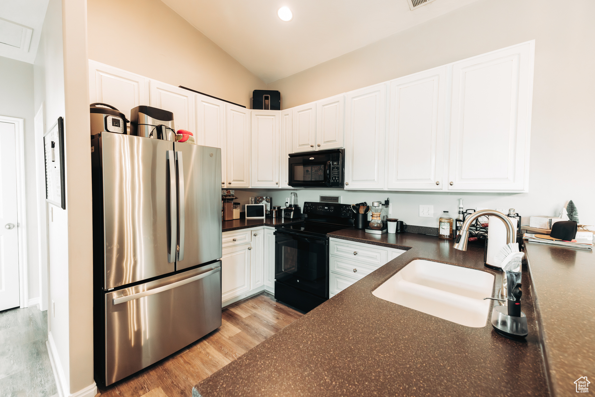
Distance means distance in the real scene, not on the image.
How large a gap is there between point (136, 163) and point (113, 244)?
1.81ft

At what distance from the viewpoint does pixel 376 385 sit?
510 millimetres

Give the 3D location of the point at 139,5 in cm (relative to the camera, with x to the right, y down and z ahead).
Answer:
(-161, -196, 241)

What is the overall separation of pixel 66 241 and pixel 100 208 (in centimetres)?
25

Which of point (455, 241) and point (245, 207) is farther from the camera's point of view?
point (245, 207)

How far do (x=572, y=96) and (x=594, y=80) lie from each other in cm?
13

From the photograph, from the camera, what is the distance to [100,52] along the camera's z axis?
2.18 meters

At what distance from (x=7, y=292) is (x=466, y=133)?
4.75 meters

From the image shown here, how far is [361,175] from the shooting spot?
7.90 feet

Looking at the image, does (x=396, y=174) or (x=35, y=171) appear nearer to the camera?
(x=396, y=174)

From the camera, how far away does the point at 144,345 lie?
1700 millimetres

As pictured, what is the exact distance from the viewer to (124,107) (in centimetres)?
209

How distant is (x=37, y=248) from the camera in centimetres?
267

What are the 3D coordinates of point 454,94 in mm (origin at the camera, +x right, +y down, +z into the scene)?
(1230, -815, 1864)

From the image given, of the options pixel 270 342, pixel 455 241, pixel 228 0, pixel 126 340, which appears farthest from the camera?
pixel 228 0

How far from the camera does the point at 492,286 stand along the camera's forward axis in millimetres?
1216

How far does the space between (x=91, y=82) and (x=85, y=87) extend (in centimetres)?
65

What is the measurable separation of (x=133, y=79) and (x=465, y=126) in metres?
2.83

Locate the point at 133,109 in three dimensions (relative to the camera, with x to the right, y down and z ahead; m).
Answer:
(-1.37, -0.74, 1.98)

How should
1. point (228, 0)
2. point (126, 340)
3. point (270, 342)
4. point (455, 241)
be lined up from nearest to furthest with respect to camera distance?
point (270, 342) → point (126, 340) → point (455, 241) → point (228, 0)

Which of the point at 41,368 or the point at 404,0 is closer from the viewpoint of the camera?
the point at 41,368

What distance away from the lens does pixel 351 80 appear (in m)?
2.82

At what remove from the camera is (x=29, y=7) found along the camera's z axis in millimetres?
1851
